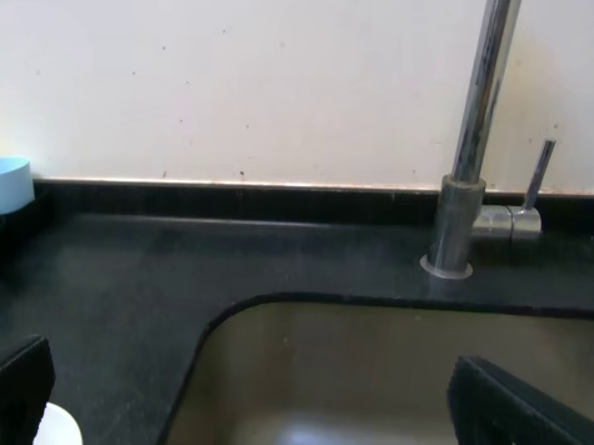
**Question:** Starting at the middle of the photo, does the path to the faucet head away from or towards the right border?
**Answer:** Towards.

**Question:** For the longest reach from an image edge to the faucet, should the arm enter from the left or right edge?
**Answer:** Left.

